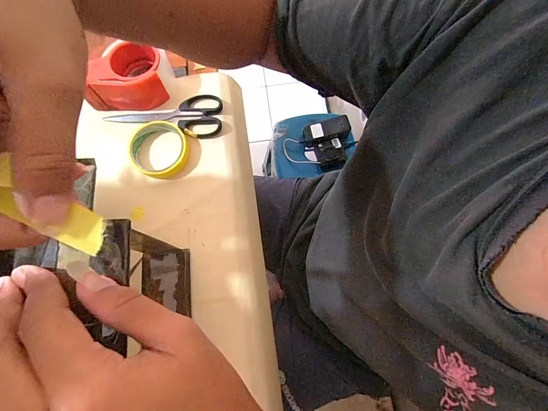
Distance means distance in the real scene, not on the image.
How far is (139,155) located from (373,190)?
0.358m

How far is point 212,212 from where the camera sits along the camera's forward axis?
0.409 m

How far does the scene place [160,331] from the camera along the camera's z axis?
0.143 metres

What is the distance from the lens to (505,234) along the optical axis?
173 mm

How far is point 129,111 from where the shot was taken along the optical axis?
17.78 inches

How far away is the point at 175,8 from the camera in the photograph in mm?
241

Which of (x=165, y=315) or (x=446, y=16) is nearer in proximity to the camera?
(x=165, y=315)

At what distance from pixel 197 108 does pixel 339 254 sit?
1.063 feet

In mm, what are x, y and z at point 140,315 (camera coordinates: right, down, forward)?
(-72, 59, 146)

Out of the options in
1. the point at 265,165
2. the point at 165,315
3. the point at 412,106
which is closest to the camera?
the point at 165,315

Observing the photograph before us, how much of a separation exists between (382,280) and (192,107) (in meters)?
0.391

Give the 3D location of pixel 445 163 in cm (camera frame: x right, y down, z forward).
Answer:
(13.3, -3.2, 21.1)

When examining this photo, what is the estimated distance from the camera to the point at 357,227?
1.143 ft

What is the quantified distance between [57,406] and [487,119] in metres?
0.277

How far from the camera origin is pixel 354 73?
0.852 feet

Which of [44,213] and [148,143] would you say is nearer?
[44,213]

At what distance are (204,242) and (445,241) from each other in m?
0.301

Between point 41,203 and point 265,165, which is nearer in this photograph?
point 41,203

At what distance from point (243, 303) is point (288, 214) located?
0.233 metres

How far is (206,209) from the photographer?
409 mm

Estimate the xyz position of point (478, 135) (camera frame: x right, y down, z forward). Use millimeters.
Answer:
(142, -48, 188)

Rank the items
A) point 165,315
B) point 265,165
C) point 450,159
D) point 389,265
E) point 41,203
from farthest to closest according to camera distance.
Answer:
1. point 265,165
2. point 389,265
3. point 450,159
4. point 165,315
5. point 41,203

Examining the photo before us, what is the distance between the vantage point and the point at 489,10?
0.555ft
